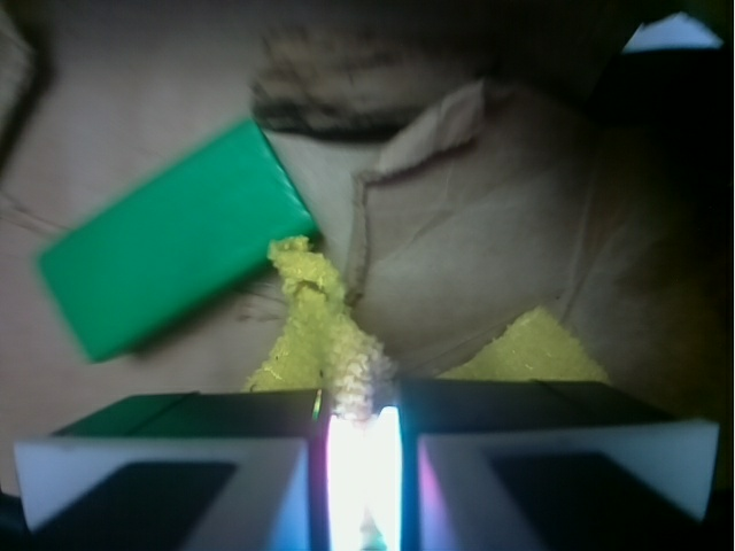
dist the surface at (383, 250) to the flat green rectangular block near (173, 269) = 0.047 meters.
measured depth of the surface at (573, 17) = 0.078 meters.
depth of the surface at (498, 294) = 0.089 meters.
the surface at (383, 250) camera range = 0.088 meters.
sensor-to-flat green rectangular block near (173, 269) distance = 0.082 meters.
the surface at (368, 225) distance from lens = 0.086 meters.
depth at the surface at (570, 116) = 0.081 meters.
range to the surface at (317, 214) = 0.095 meters.
